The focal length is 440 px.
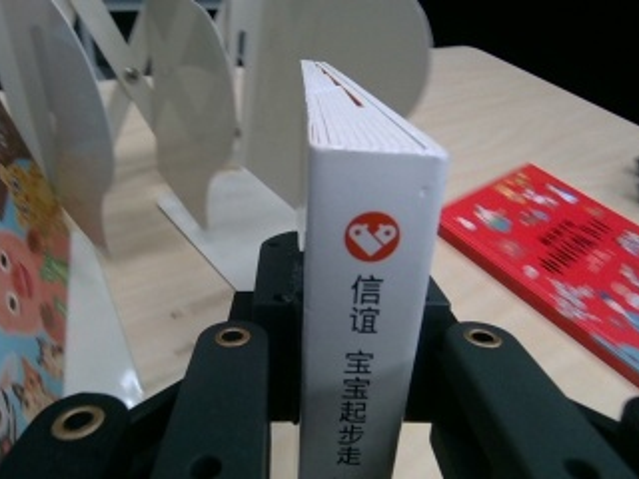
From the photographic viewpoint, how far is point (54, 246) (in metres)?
0.237

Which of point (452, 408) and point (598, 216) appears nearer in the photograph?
point (452, 408)

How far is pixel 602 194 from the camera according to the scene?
0.459m

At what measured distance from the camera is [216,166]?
0.238m

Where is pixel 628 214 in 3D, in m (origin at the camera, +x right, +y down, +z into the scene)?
(0.300, -0.024, 0.438)

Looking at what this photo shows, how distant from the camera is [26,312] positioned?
183 millimetres

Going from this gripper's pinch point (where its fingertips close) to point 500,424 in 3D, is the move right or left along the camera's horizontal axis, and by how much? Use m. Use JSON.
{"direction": "right", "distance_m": 0.020}

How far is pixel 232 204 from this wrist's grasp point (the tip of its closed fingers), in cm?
23.0

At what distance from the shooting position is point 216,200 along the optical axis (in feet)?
1.081

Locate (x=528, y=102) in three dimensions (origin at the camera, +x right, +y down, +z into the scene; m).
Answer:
(0.285, -0.188, 0.610)

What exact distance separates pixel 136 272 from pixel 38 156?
0.088 metres

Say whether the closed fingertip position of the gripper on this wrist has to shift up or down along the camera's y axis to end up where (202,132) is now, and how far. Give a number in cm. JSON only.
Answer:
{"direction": "up", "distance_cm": 6.7}

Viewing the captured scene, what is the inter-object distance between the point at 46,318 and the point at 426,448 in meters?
0.200

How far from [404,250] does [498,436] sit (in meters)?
0.026

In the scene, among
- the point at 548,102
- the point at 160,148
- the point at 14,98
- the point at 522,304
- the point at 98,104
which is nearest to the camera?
the point at 98,104

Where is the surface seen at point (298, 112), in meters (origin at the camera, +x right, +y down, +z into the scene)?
(-0.015, -0.086, 0.295)

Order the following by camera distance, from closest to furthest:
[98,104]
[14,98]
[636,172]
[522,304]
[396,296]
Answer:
[396,296]
[98,104]
[14,98]
[522,304]
[636,172]

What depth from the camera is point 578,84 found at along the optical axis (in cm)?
126.9

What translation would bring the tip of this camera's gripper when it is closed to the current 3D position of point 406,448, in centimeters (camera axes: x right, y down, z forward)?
(4.1, 9.8, 10.7)

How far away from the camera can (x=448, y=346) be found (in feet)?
0.240

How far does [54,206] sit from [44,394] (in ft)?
0.398

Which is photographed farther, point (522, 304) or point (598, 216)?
point (598, 216)

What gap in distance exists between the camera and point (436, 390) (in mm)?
79

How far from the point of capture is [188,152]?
0.259m

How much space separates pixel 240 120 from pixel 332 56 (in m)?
0.102

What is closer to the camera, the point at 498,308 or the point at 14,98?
the point at 14,98

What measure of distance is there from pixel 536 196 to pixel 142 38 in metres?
0.351
